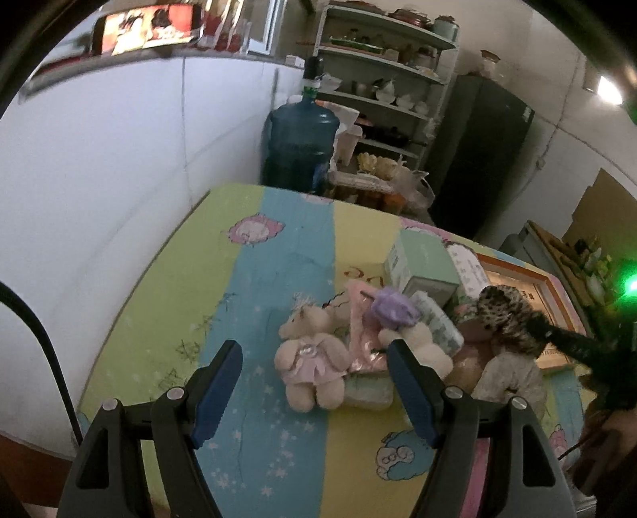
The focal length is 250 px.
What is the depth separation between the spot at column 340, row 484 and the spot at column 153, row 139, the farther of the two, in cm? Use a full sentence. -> Measured from the camera, the spot at column 153, row 139 sits behind the spot at column 340, row 484 by 9.9 cm.
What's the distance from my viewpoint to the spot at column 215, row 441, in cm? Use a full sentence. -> The distance from the camera to the spot at column 215, row 441 is 15.0 cm.
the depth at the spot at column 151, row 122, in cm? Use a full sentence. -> By my estimate, the spot at column 151, row 122 is 22.0 cm from the camera.
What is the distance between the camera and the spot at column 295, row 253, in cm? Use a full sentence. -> The z-distance from the camera to the spot at column 295, row 253 is 33.1 cm.
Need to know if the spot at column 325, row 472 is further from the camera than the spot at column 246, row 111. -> Nope.
